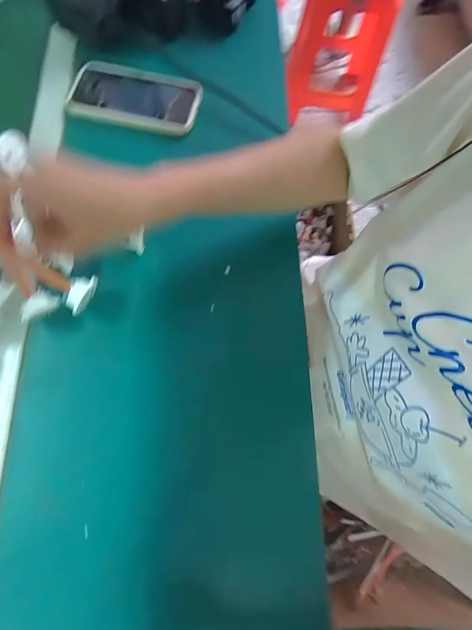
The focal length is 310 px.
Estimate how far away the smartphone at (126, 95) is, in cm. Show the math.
Opposite edges: (71, 85), (198, 111)
Real size parallel to the image plane ≈ 17.1 cm
Apparent size = √((198 − 71)² + (111 − 85)²) = 130 px
Distance from the camera = focal length × real size ÷ apparent size = 310 × 17.1 ÷ 130 = 40.8 cm
